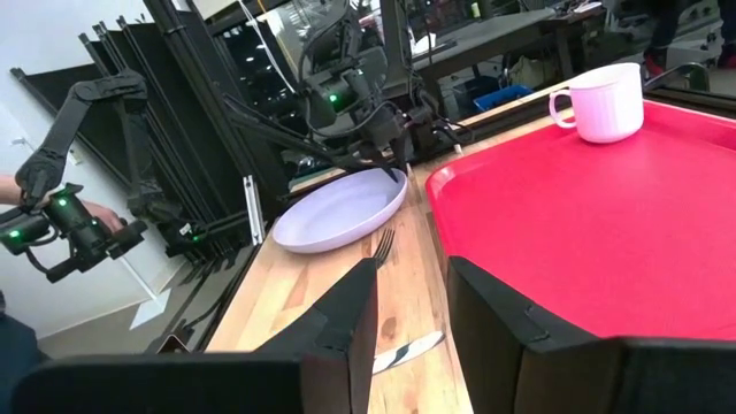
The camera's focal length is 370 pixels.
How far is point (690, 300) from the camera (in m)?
0.279
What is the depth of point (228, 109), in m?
0.729
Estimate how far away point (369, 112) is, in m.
0.589
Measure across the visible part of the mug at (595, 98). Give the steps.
Real span ≈ 11.3 cm
Endpoints: (591, 70), (602, 143)
Apparent span = √((602 - 591)² + (143 - 70)²) = 74 px
